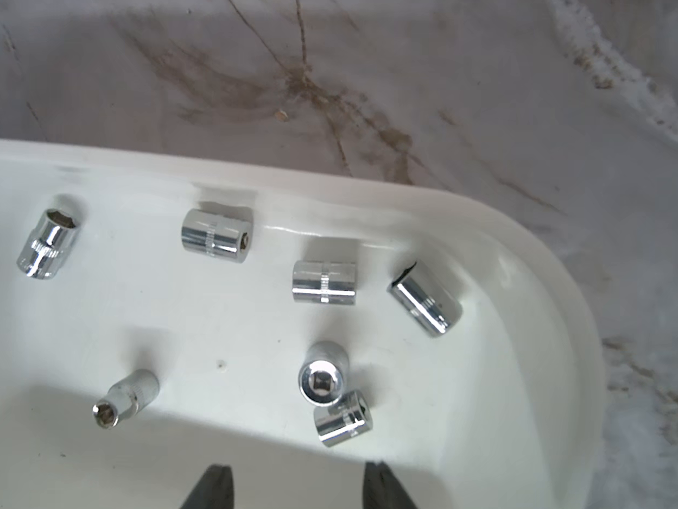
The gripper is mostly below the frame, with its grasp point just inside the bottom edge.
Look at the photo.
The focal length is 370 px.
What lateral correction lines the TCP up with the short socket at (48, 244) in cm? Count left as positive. 11.8
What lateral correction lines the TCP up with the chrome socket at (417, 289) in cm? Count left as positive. -4.3
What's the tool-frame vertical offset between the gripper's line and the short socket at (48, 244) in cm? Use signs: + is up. 2.4
